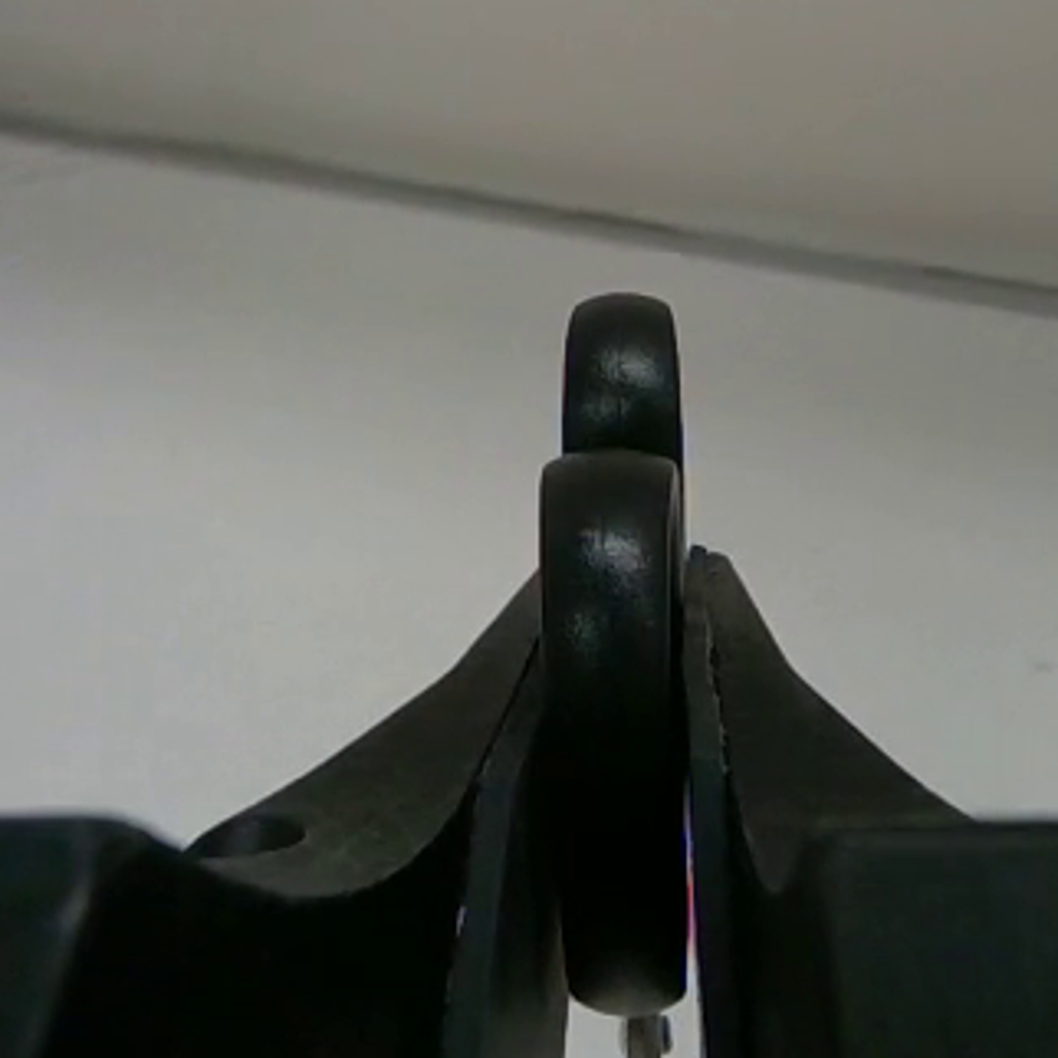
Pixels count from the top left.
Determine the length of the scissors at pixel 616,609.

~6.2 cm

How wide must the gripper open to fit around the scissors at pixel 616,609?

~1.0 cm

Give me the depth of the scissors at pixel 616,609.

~10.0 cm

